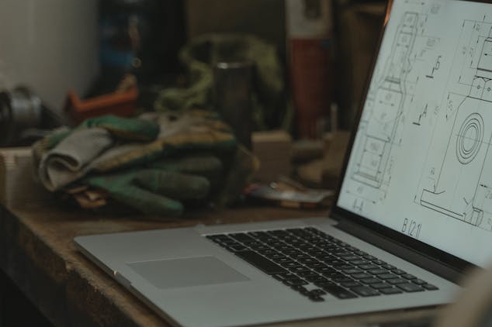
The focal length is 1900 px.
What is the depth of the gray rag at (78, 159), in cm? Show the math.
Endpoints: (41, 182), (107, 130)
Real size ≈ 8.2 cm
Size in the image = sqrt((107 - 41)^2 + (182 - 130)^2) = 84 px
Distance = focal length * real size / size in the image = 1900 * 8.2 / 84 = 185.5 cm
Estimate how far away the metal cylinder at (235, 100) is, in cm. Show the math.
Endpoints: (246, 61), (246, 148)
Real size ≈ 9.2 cm
Size in the image = 148 - 61 = 87 px
Distance = focal length * real size / size in the image = 1900 * 9.2 / 87 = 200.9 cm
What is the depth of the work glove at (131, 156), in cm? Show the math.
Endpoints: (35, 174), (256, 160)
Real size ≈ 21.6 cm
Size in the image = sqrt((256 - 35)^2 + (174 - 160)^2) = 221 px
Distance = focal length * real size / size in the image = 1900 * 21.6 / 221 = 185.7 cm
